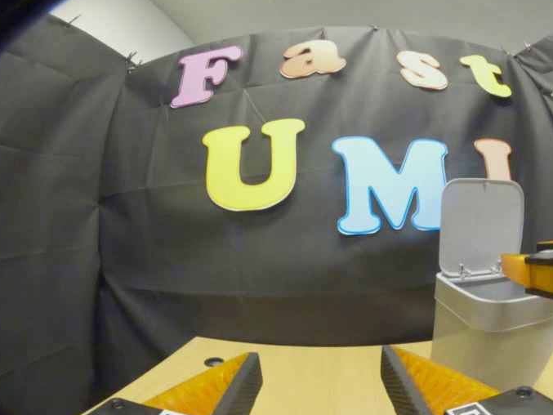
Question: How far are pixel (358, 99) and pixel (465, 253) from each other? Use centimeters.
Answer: 63.2 centimetres

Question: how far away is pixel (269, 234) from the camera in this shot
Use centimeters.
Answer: 76.7 centimetres

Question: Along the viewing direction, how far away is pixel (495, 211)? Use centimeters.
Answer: 40.7 centimetres

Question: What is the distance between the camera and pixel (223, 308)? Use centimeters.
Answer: 77.6 centimetres

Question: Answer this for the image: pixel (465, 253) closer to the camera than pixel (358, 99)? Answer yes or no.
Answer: yes

